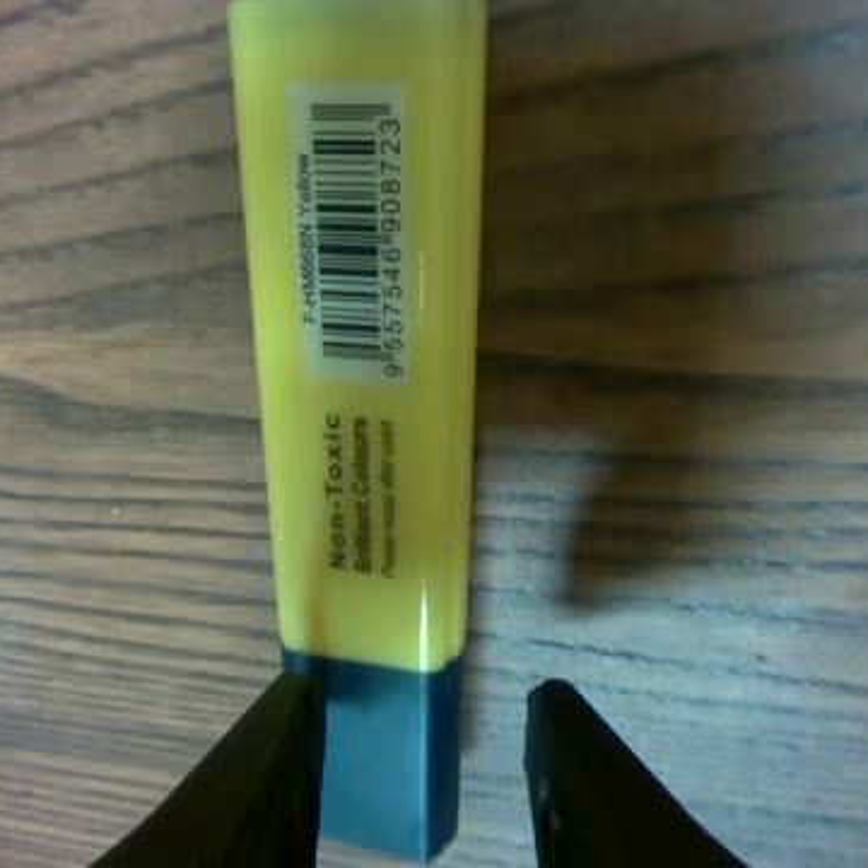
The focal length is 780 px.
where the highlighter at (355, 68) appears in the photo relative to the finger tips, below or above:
above
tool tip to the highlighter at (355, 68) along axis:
9 millimeters
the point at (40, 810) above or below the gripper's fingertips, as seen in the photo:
below
